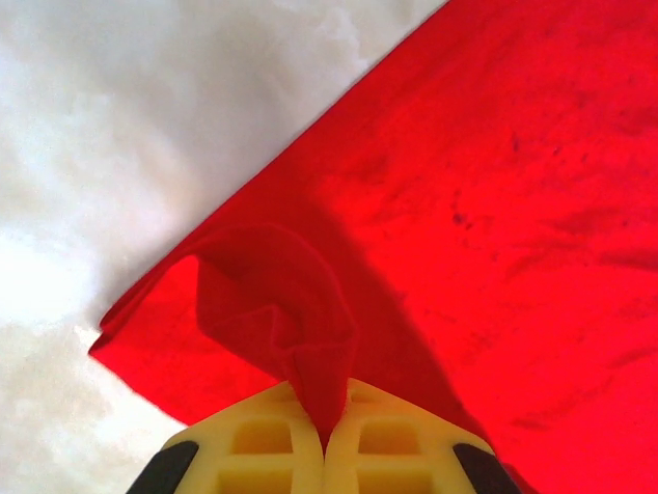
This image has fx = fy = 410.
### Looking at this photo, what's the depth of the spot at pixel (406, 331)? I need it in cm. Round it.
roughly 17 cm

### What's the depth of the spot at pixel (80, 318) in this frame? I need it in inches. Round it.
roughly 5 in

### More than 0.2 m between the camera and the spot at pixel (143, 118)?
no

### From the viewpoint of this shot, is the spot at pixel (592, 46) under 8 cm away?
no

